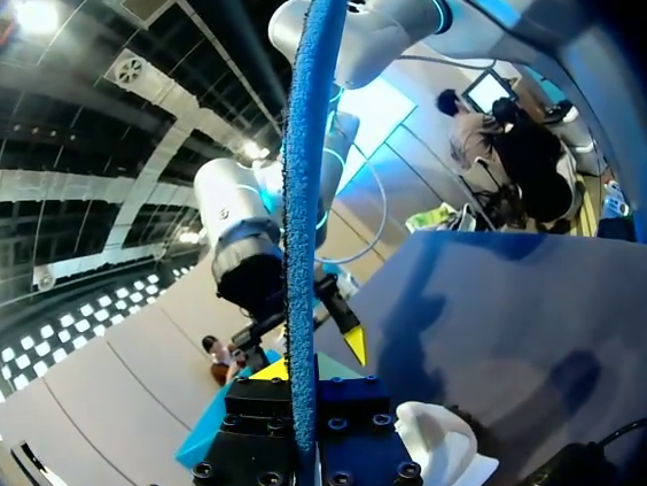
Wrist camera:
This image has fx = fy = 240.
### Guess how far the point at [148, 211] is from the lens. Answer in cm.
It's roughly 475.9 cm from the lens.

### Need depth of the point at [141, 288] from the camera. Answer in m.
About 4.854 m.

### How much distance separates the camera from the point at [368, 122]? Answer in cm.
Roughly 165.4 cm from the viewpoint.

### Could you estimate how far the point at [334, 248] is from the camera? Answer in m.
It's roughly 2.327 m from the lens.

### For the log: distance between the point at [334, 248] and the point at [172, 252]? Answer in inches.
It comes to 235.2 in.

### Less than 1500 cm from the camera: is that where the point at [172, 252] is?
Yep.

